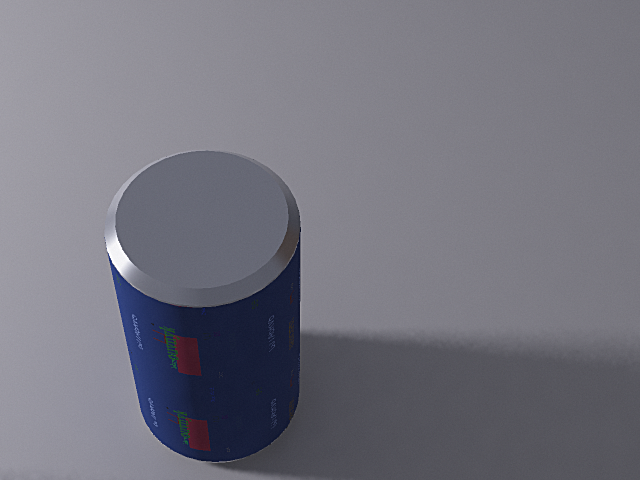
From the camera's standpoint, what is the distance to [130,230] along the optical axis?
1.338ft

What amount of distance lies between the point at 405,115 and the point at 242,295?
231mm

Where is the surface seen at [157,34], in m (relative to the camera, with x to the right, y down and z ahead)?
(-0.084, -0.106, 0.634)

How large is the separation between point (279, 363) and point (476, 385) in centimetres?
10.5

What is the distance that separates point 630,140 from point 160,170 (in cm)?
27.0

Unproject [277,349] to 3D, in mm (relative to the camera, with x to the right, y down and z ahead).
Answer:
(-15, 39, 440)

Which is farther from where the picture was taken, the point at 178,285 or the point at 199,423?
the point at 199,423

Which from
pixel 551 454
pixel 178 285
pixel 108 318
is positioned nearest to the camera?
pixel 178 285

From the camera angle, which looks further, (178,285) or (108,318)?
(108,318)

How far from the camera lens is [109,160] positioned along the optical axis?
58.4cm

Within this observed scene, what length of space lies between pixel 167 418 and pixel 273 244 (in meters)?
0.100

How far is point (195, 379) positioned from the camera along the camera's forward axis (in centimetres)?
43.4

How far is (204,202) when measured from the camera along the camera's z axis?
0.415 m

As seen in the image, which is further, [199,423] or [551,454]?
[551,454]

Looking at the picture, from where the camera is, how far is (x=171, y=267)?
39.9 centimetres

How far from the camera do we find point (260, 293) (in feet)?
1.319

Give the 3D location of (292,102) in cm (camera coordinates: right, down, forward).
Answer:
(-1.4, -6.8, 60.8)

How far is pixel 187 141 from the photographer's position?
0.591 metres

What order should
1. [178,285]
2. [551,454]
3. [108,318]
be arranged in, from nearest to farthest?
[178,285] → [551,454] → [108,318]

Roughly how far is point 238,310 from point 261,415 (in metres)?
0.079

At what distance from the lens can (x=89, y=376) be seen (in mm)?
514

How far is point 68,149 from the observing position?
58.7 centimetres

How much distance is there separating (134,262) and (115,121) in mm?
212
